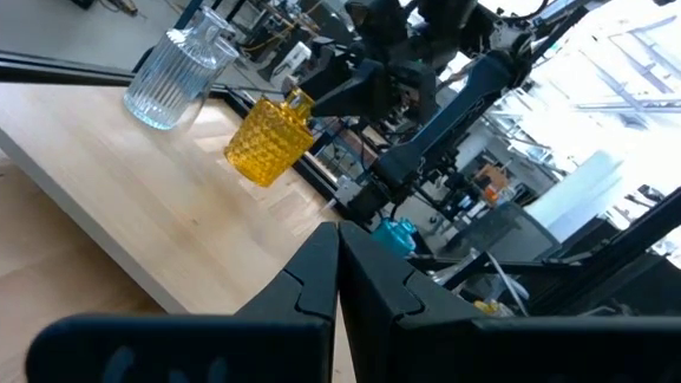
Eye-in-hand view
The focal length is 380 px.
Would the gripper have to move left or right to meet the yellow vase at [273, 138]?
left

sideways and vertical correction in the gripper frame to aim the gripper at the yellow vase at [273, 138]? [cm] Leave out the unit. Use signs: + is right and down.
-4.4, 4.5

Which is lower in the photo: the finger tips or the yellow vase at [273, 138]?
the finger tips

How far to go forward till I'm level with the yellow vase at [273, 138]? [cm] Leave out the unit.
28.2

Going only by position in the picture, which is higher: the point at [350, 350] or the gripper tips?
the gripper tips

